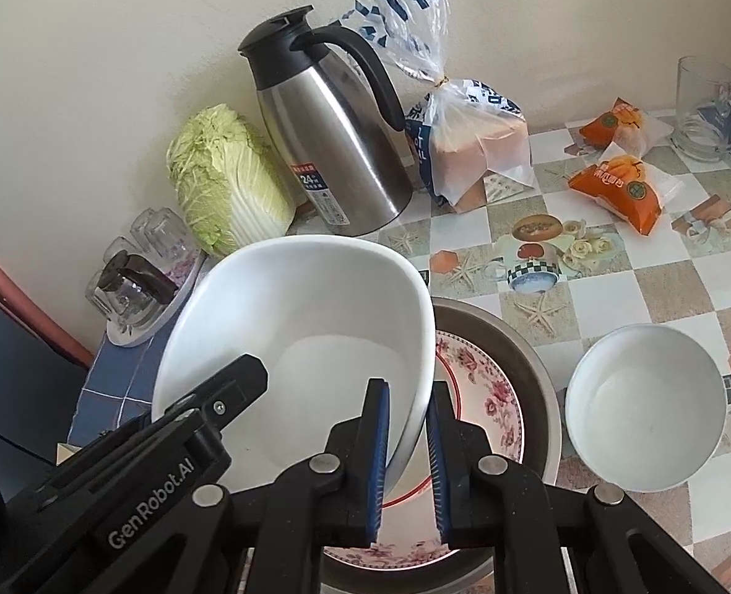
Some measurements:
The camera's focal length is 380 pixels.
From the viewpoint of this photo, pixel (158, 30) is 0.39 m away.
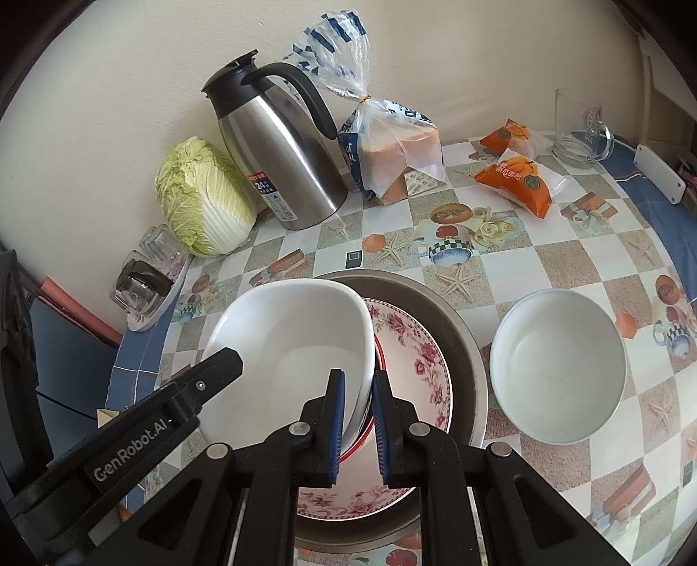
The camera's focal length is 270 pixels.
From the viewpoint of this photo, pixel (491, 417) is 0.19 m away.
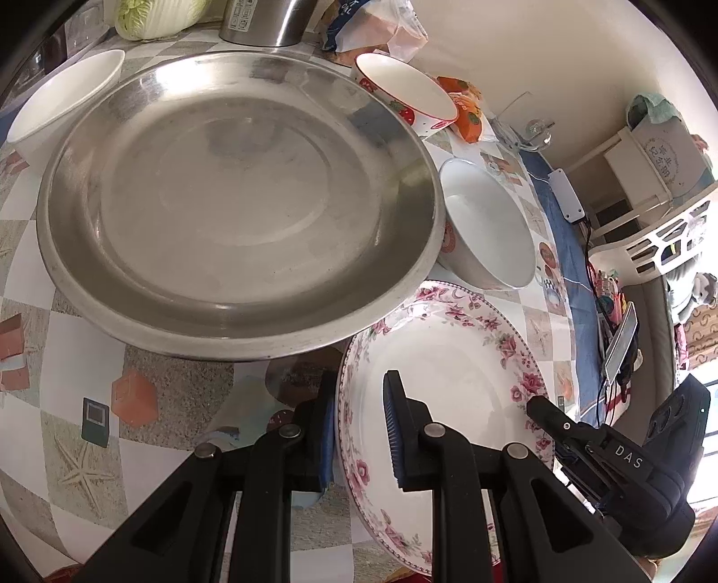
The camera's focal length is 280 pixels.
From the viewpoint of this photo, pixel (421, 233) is 0.14 m away.
